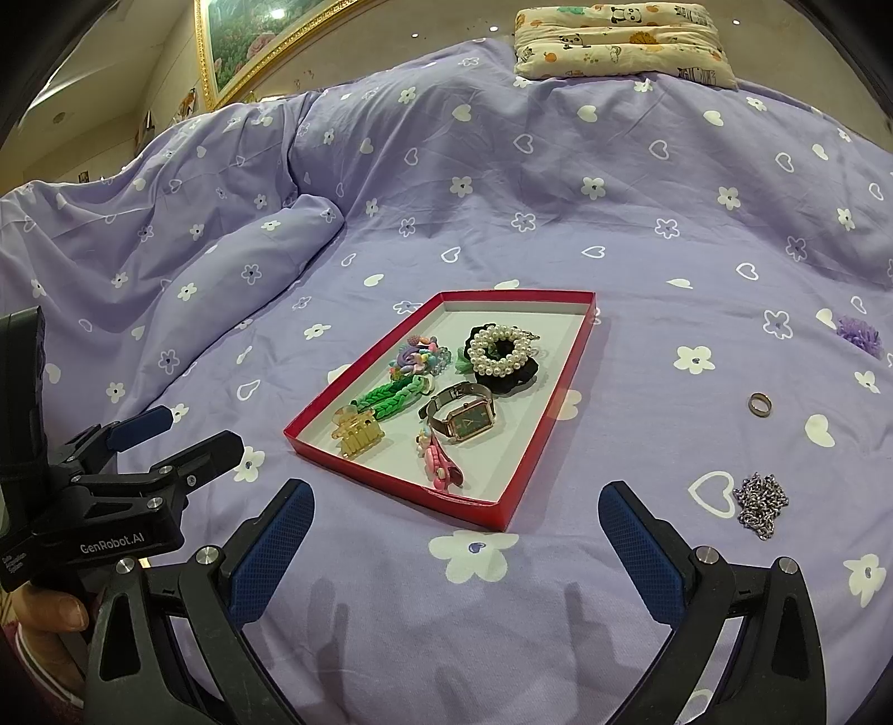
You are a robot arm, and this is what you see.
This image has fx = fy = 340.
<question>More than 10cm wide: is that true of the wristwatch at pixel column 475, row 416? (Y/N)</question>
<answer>N</answer>
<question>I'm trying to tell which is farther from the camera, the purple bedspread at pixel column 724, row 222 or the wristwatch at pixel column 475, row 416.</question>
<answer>the purple bedspread</answer>
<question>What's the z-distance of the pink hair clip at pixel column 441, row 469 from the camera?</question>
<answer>about 21.8cm</answer>
